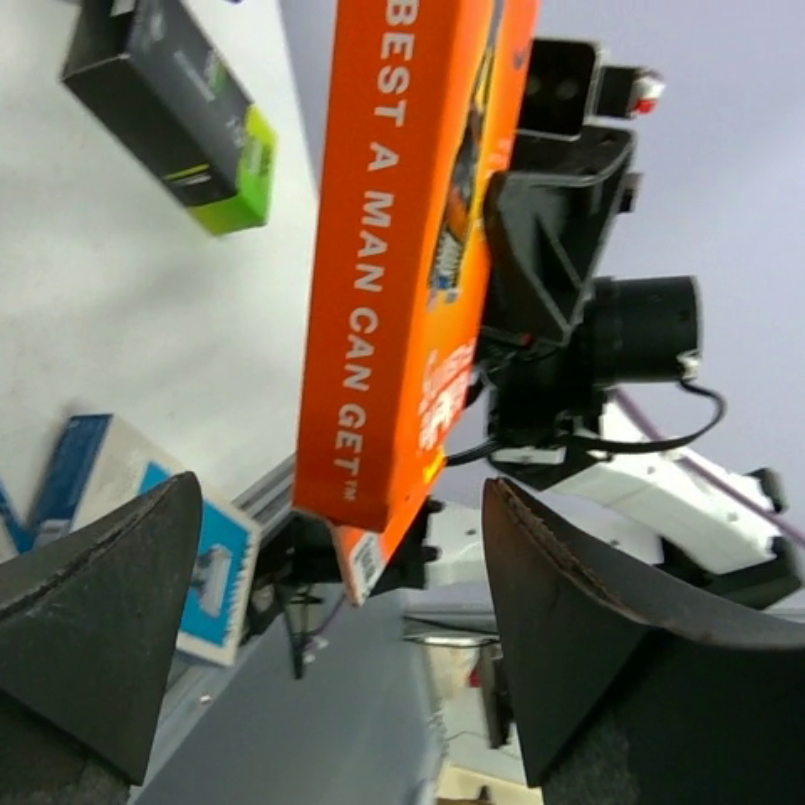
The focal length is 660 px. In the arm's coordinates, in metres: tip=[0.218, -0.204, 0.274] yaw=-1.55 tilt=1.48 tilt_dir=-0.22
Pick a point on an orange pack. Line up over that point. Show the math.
Orange pack: at (426, 74)
Spot straight below the gripper: (343, 485)
Error right in the picture ≈ -0.048 m (measured in the arm's xy plane; from this camera angle, the point appears right of the landing spot)
Error up in the picture ≈ 0.062 m
Picture right, in the arm's axes = (cos(yaw), sin(yaw)) = (cos(-1.55), sin(-1.55)) = (0.021, -1.000)
Picture up, in the arm's axes = (-sin(yaw), cos(yaw)) = (1.000, 0.021)
Move = error right * picture right + error up * picture up = -0.048 * (0.021, -1.000) + 0.062 * (1.000, 0.021) = (0.061, 0.049) m
Target = tip + move = (0.218, -0.204) + (0.061, 0.049) = (0.279, -0.155) m
Distance to move = sqrt(0.061^2 + 0.049^2) = 0.078 m
Already lined up (within 0.02 m)? 0.078 >= 0.02, so no
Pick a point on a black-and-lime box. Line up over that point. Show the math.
Black-and-lime box: at (143, 67)
Spot straight below the gripper: (343, 485)
Error right in the picture ≈ 0.089 m (measured in the arm's xy plane; from this camera angle, the point appears left of the landing spot)
Error up in the picture ≈ 0.327 m
Picture right, in the arm's axes = (cos(yaw), sin(yaw)) = (cos(-1.55), sin(-1.55)) = (0.021, -1.000)
Picture up, in the arm's axes = (-sin(yaw), cos(yaw)) = (1.000, 0.021)
Move = error right * picture right + error up * picture up = 0.089 * (0.021, -1.000) + 0.327 * (1.000, 0.021) = (0.329, -0.082) m
Target = tip + move = (0.218, -0.204) + (0.329, -0.082) = (0.547, -0.286) m
Distance to move = sqrt(0.329^2 + (-0.082)^2) = 0.339 m
Already lined up (within 0.02 m)? 0.339 >= 0.02, so no
